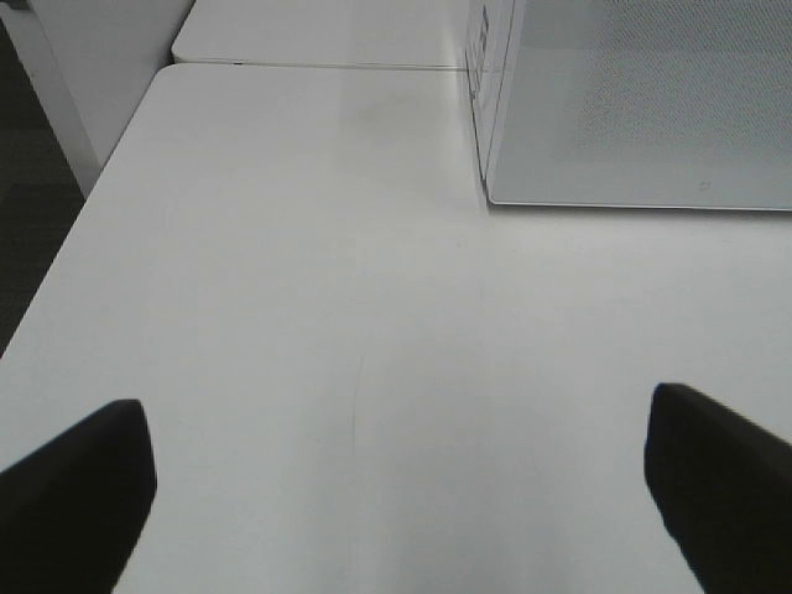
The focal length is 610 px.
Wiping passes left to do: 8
How far is the spot at (644, 100) in front of your fingers, counting only the direction they point (metres)? Approximately 0.364 m.
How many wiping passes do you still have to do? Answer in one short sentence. I have 8 wiping passes left to do.
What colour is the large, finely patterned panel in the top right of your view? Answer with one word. Grey
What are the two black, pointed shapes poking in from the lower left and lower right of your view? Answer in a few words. Your gripper's fingers
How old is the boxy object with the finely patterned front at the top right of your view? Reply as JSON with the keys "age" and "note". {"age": null, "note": "The age can't be told from the photo."}
What planar move lines the claw up with the spot at (644, 100), no forward motion (metres)? Right: 0.190 m, up: 0.028 m.
